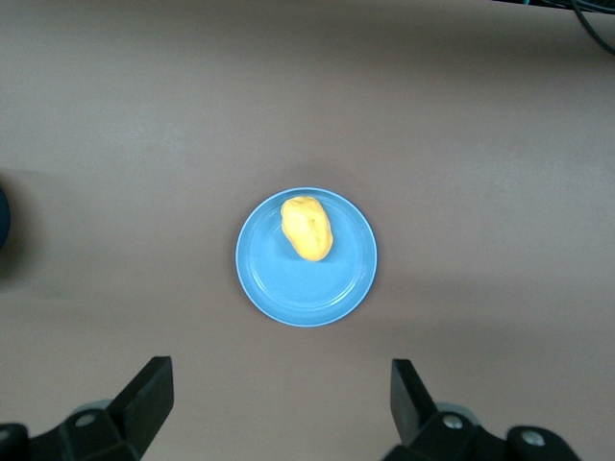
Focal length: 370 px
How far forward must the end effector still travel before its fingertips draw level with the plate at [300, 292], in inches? 15 in from the fingertips.
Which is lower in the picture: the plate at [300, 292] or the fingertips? In the picture, the fingertips appear lower than the plate at [300, 292].
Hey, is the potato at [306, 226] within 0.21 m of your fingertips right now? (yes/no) No.
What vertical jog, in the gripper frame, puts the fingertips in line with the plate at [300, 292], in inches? Shift 3 in down.
